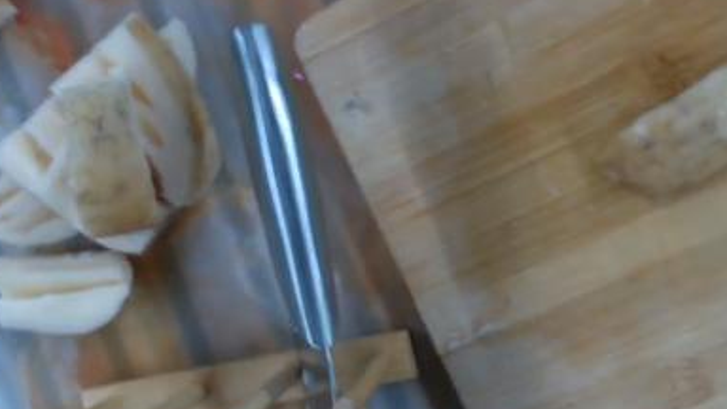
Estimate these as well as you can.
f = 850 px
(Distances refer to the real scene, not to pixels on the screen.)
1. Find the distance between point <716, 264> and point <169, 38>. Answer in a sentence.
I get 257 millimeters.
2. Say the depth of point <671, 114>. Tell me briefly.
Looks like 329 millimeters.
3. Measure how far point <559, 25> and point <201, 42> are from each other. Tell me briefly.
Best guess: 164 millimeters.
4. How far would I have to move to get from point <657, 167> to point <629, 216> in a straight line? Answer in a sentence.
I'd say 28 millimeters.
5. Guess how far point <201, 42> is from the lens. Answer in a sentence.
It's 410 millimeters away.
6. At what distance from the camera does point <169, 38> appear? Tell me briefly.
Looks like 393 millimeters.
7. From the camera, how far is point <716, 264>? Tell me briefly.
Maybe 349 millimeters.
